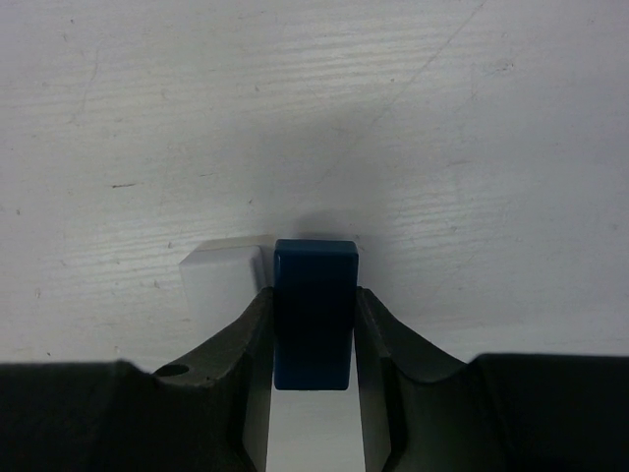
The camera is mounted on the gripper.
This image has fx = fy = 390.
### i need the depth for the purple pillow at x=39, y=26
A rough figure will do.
I don't see the purple pillow anywhere in the frame.

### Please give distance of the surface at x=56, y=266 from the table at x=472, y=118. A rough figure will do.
The distance is about 7 inches.

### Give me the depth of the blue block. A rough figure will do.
Somewhere near 5 inches.

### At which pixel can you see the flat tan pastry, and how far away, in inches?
The camera can't see the flat tan pastry from here.

